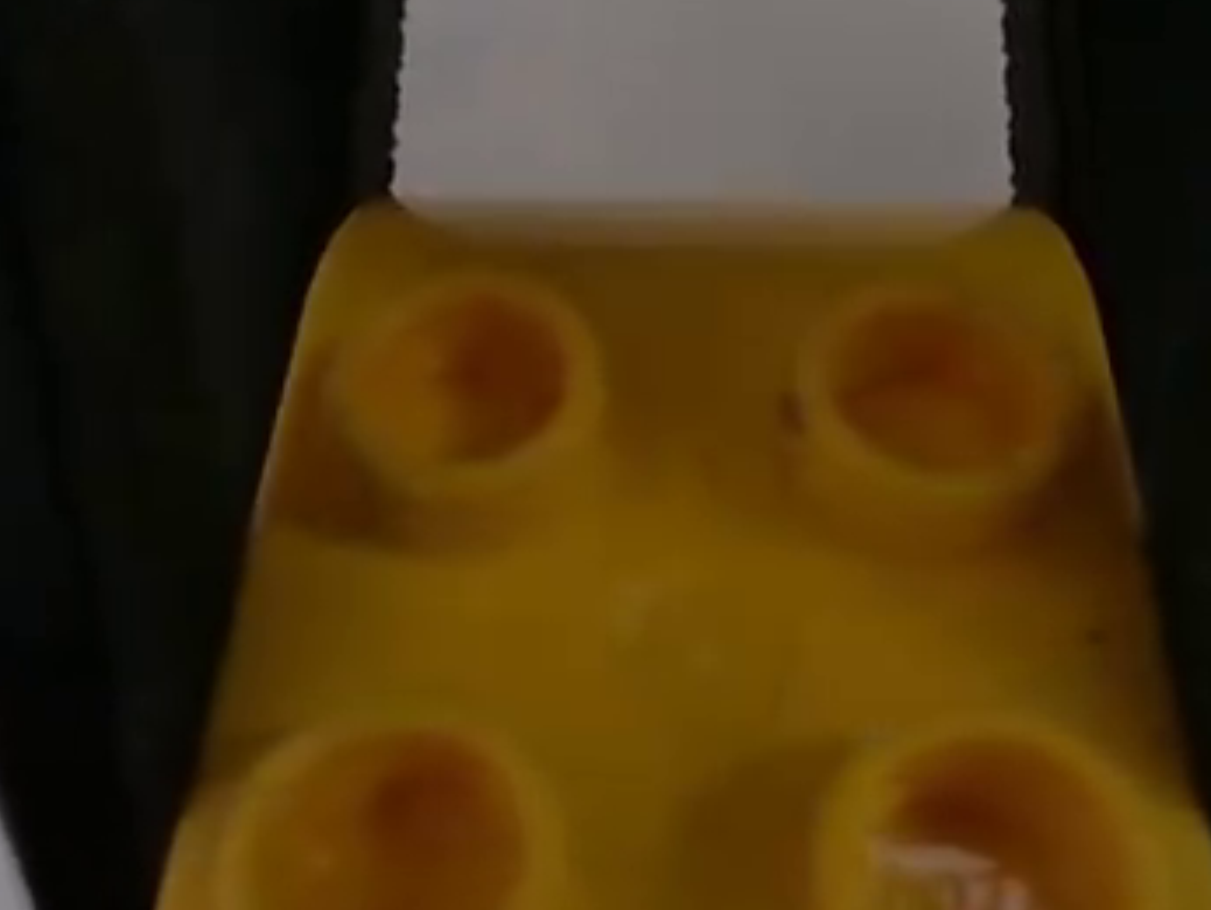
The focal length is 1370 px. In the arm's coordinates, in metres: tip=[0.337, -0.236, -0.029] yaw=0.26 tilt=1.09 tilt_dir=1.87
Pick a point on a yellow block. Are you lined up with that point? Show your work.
Yellow block: at (677, 656)
Going straight down, the gripper lands at: (698, 844)
Offset right in the image ~ 0.003 m
Offset up in the image ~ -0.004 m
Image right, in the arm's axes = (cos(yaw), sin(yaw)) = (cos(0.26), sin(0.26)) = (0.966, 0.257)
Image up, in the arm's axes = (-sin(yaw), cos(yaw)) = (-0.257, 0.966)
Move = offset right * image right + offset up * image up = 0.003 * (0.966, 0.257) + (-0.004) * (-0.257, 0.966) = (0.004, -0.003) m
New position = tip + move = (0.337, -0.236) + (0.004, -0.003) = (0.341, -0.239) m
Distance to move = sqrt(0.004**2 + (-0.003)**2) = 0.005 m
Lined up (within 0.02 m)? 0.005 < 0.02, so yes
